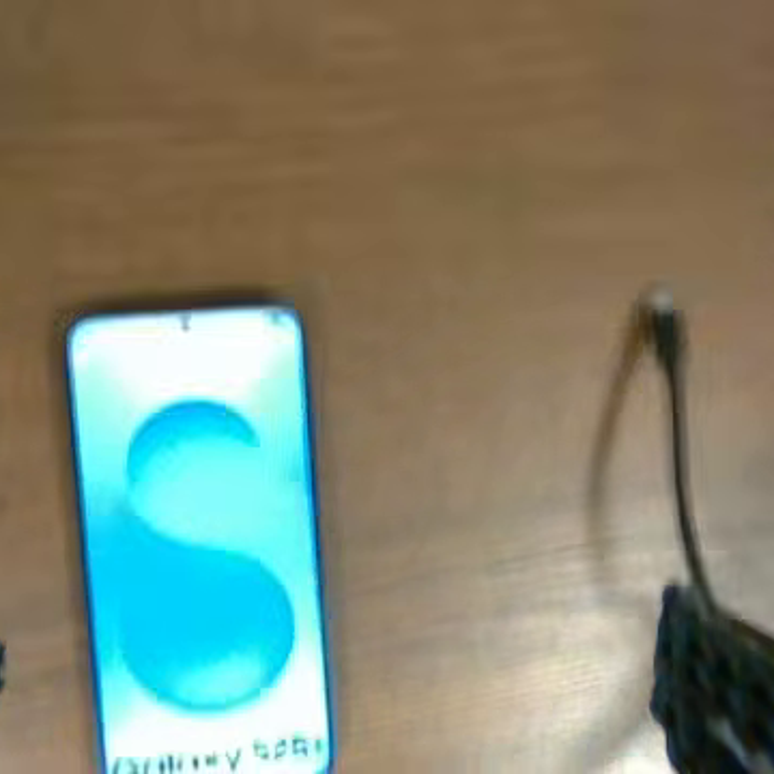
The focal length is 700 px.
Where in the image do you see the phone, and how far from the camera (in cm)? (x=201, y=536), 22.2 cm
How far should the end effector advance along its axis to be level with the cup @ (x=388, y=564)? The camera can't see the cup from here.
